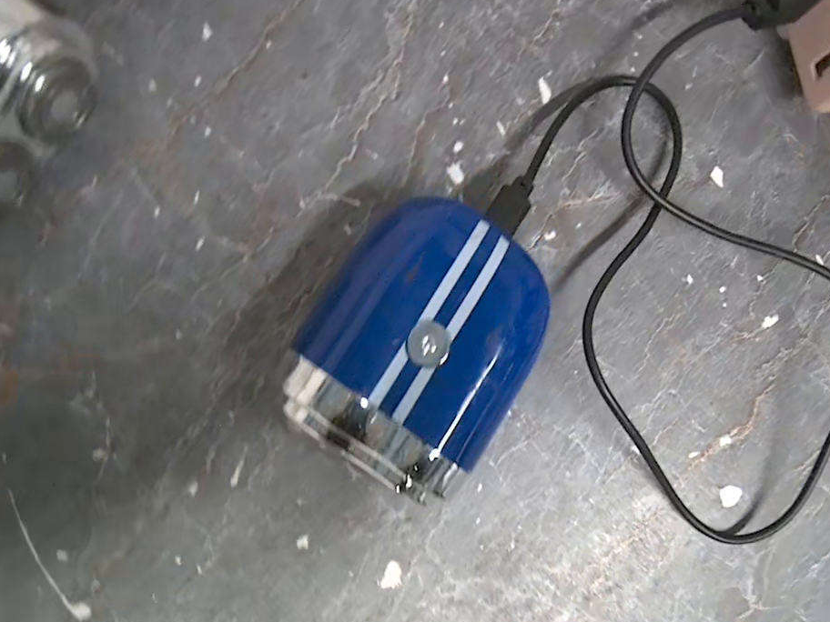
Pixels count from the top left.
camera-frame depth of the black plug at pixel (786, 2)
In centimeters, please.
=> Around 16.9 centimeters.
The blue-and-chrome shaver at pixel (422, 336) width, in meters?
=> It's about 0.053 meters across.
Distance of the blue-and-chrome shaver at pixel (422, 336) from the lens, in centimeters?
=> It's about 14.8 centimeters away.
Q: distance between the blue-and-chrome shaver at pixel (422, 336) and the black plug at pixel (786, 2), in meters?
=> 0.135 meters
